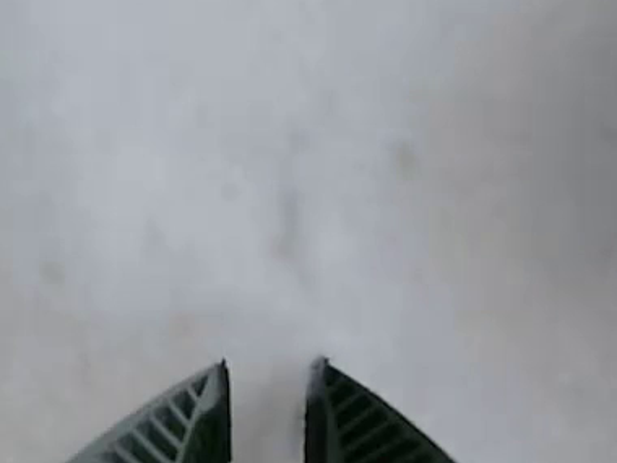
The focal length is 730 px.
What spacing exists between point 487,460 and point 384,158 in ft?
0.213

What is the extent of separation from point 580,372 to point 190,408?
7.8cm

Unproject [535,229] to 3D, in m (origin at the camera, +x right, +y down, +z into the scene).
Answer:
(0.046, 0.000, 0.152)

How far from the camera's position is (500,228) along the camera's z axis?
15.3 centimetres

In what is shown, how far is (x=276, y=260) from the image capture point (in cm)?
15.6

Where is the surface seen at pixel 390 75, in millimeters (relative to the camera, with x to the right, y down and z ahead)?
(17, -33, 159)

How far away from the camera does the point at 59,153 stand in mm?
165

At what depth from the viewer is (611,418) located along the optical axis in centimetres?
14.5

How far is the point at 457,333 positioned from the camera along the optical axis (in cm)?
15.1

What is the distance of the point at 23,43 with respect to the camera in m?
0.169

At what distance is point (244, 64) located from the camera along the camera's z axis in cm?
16.2

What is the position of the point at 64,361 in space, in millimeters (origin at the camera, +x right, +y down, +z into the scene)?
(-54, 29, 159)

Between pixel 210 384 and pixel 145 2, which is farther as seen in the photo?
pixel 145 2

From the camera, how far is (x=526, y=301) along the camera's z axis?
0.150m

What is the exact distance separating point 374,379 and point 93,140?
8.1cm

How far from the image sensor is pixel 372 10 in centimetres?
16.2

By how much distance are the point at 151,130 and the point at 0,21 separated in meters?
0.046

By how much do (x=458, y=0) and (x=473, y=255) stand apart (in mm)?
55

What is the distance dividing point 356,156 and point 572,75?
0.047m
